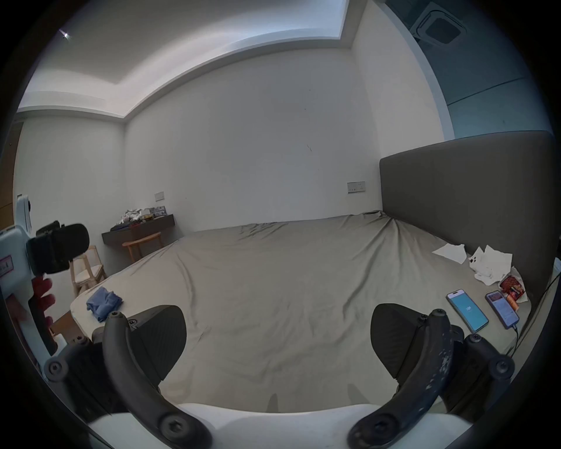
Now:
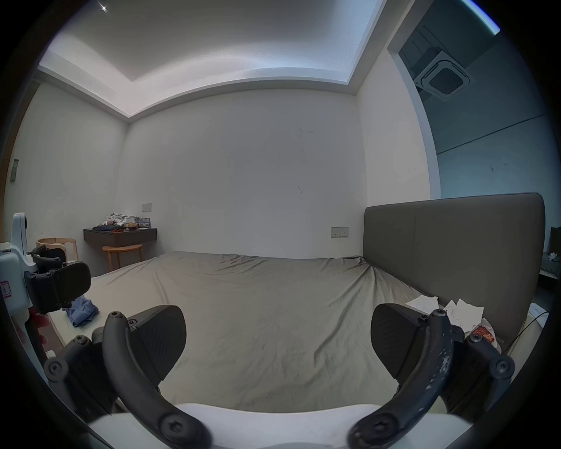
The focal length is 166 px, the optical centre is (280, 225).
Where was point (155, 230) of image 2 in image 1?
[171, 216]
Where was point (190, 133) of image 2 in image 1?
[187, 115]
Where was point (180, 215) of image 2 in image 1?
[193, 196]
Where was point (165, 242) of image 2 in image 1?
[184, 225]
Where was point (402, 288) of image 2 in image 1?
[427, 237]
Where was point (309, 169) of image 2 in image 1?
[315, 127]
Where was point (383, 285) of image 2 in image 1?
[407, 235]
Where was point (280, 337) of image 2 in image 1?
[305, 294]
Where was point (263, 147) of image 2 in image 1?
[264, 112]
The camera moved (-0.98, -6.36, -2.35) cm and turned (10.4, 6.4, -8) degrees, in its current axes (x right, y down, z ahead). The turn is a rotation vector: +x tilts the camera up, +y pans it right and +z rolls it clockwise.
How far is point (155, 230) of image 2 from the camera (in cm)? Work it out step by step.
Same point in image 1: (171, 216)
Lens distortion: too large to triangulate
Depth by eye ≈ 158.6 cm
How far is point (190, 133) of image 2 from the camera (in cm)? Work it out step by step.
Same point in image 1: (187, 115)
Lens distortion: too large to triangulate
Depth by eye ≈ 154.0 cm
